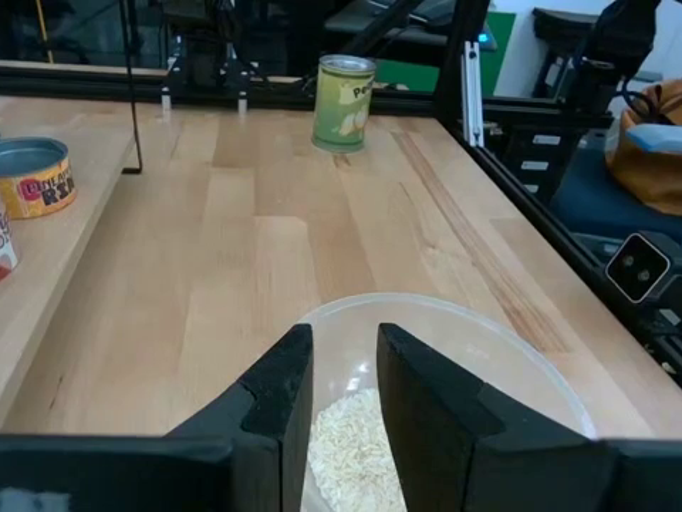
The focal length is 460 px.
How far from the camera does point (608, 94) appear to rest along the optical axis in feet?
2.427

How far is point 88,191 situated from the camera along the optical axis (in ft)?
1.101

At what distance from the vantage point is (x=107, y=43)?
2982 mm

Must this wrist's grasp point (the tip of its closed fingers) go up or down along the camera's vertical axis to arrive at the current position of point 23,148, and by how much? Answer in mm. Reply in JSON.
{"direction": "up", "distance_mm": 95}

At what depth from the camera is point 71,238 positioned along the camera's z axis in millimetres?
286

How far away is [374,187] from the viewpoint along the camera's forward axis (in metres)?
0.506

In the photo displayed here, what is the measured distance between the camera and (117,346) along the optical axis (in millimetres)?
276

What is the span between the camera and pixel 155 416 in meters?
0.240

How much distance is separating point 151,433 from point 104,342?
7.7 centimetres

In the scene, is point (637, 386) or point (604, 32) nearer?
point (637, 386)

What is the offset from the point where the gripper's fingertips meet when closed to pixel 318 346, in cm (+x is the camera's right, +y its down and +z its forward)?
(-1.3, 3.1, 15.1)

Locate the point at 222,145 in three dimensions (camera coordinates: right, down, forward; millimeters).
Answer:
(-144, -132, 544)

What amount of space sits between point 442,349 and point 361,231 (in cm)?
17.0

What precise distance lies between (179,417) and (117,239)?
18.6 centimetres

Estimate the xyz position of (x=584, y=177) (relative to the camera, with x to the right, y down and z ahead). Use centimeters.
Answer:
(68.3, -22.2, 135.9)

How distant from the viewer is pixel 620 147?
1349 mm

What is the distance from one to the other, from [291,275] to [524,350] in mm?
175

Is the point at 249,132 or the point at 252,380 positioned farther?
the point at 249,132

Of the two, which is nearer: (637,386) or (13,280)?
(13,280)

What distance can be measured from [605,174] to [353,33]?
894mm

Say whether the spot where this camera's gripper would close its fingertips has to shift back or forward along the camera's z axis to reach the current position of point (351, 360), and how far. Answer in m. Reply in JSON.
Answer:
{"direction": "forward", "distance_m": 0.166}

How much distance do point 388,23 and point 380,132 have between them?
149 mm

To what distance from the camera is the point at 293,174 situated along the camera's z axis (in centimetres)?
50.6

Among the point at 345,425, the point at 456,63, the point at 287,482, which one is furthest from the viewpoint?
the point at 456,63

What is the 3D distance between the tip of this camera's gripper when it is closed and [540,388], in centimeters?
17.7

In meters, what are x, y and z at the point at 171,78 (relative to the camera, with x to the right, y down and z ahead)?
(-0.242, -0.251, 0.634)

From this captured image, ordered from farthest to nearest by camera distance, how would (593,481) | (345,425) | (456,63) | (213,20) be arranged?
(456,63) > (213,20) > (345,425) > (593,481)
